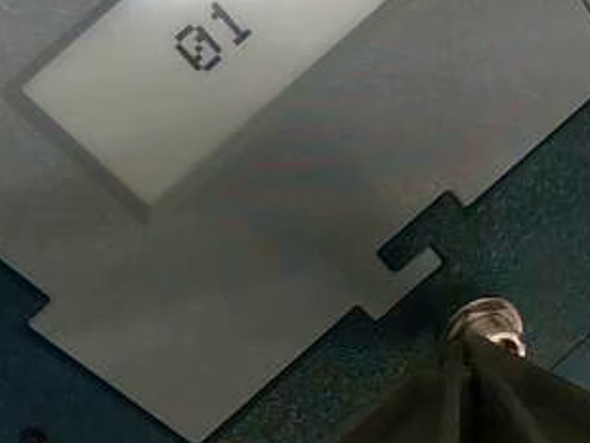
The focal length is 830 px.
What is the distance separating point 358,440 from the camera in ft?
0.310

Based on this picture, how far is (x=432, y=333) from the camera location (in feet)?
0.493

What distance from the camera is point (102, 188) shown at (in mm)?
126

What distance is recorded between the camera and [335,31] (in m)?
0.127

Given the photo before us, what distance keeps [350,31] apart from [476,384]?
57mm

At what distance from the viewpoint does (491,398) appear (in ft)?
0.370

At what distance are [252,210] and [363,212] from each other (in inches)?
0.74

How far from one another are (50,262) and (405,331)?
0.061 metres

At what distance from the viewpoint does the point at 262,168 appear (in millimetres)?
131

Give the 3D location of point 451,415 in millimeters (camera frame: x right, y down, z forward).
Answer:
(20, 24, 102)

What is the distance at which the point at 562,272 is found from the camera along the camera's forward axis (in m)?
0.153

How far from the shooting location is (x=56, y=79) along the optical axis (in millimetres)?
120

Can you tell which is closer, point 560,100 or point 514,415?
point 514,415

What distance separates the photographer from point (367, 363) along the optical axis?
0.488ft

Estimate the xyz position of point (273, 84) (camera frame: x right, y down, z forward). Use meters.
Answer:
(-0.003, -0.021, 0.127)

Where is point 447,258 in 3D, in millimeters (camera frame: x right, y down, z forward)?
(27, 7, 146)

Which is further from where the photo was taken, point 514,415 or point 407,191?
point 407,191

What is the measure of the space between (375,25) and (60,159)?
5.0cm

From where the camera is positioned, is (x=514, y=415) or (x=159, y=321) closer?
(x=514, y=415)
